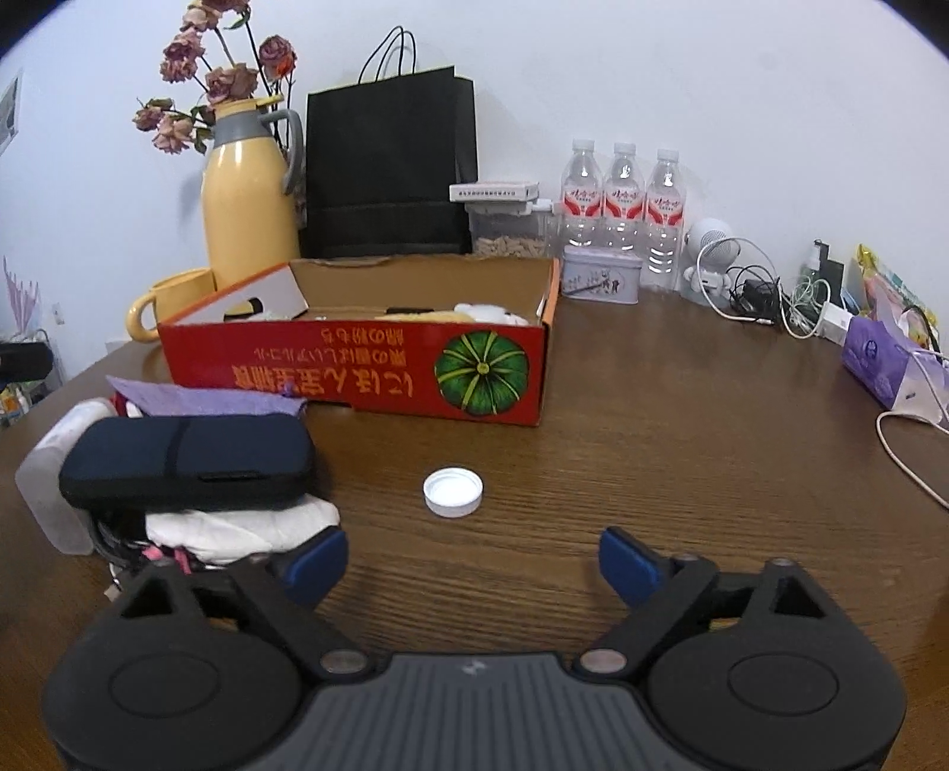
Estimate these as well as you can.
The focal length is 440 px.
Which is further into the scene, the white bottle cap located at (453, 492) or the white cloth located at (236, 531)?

the white bottle cap

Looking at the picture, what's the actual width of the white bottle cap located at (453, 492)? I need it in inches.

1.2 in

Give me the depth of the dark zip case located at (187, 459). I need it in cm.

17.3 cm

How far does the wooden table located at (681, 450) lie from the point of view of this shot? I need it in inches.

10.4 in

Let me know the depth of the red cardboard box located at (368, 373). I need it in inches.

11.3 in

